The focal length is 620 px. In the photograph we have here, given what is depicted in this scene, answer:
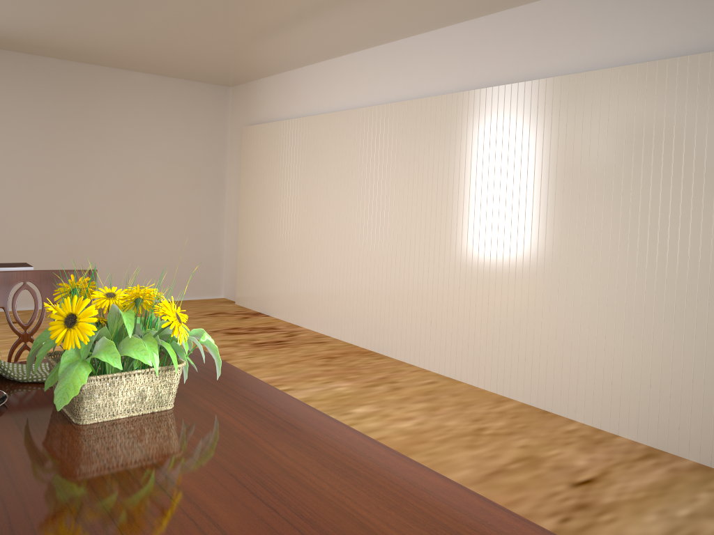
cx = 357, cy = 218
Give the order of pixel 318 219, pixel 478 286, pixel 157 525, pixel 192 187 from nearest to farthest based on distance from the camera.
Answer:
pixel 157 525 → pixel 478 286 → pixel 318 219 → pixel 192 187

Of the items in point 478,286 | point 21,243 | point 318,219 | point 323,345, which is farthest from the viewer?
point 21,243

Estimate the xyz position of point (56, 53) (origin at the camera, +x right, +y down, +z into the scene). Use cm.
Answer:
(-283, -155, 580)

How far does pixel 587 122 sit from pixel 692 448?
1.73 m

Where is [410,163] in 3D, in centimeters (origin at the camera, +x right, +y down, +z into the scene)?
(40, -41, 457)

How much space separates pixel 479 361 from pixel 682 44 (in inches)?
86.3

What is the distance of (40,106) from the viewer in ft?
19.6

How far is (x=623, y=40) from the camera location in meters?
3.34

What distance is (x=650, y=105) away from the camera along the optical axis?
10.3 ft

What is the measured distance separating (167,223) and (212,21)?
289cm

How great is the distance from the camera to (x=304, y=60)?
566cm

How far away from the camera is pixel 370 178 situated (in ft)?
16.2

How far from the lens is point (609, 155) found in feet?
10.9

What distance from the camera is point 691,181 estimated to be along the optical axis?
297 centimetres

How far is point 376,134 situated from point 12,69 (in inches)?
142

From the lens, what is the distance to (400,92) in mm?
4781

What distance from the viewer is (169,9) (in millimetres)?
4280

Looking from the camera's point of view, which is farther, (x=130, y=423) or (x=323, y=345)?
(x=323, y=345)

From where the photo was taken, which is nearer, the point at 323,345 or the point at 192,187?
the point at 323,345

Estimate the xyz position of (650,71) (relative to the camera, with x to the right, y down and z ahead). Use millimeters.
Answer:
(1496, -750, 3145)

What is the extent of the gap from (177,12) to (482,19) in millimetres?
2127

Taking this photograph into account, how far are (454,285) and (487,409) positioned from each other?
0.91 metres

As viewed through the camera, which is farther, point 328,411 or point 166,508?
point 328,411
